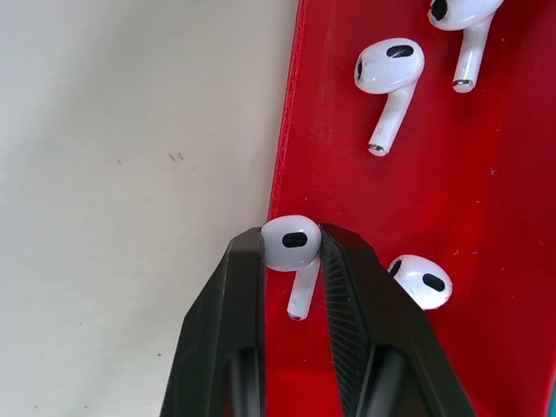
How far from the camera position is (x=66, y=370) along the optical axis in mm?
113

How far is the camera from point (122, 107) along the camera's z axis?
102mm

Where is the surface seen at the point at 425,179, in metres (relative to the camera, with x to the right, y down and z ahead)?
(0.050, -0.009, 0.114)

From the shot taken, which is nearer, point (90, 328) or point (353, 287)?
point (353, 287)

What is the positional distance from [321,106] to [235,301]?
68 mm

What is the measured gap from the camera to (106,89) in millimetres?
101

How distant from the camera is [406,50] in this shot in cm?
9.0

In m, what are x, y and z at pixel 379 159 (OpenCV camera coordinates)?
(0.034, -0.015, 0.111)

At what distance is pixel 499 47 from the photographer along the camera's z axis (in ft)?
0.36

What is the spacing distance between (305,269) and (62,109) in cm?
8.5

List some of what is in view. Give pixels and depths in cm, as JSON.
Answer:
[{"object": "earbud", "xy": [293, 247], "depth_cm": 9.5}, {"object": "red tray", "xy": [486, 200], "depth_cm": 11.4}]

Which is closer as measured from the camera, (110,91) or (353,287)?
(353,287)

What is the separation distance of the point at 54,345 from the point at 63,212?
0.147 ft

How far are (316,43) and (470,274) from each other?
9.2 centimetres

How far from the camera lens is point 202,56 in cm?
10.3

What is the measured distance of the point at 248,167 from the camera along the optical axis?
10.9 centimetres

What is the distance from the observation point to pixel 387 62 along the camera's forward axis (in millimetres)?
91
